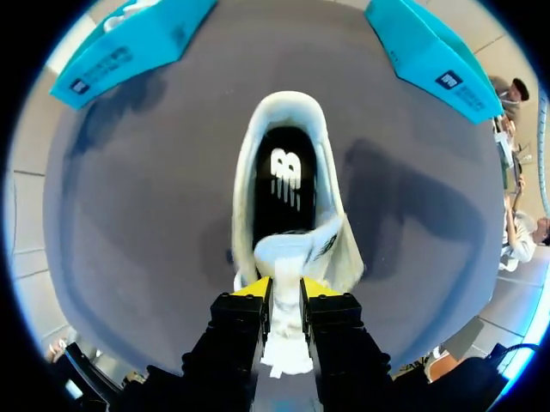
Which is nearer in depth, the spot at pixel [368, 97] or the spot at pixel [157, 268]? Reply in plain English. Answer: The nearer one is the spot at pixel [157, 268].
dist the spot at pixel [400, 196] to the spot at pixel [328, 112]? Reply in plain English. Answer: It's about 15.9 centimetres.
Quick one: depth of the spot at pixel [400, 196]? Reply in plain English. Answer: Its depth is about 22.7 centimetres.
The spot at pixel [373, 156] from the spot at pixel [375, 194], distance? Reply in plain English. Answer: Roughly 5.3 centimetres.
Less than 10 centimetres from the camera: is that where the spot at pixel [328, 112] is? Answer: No
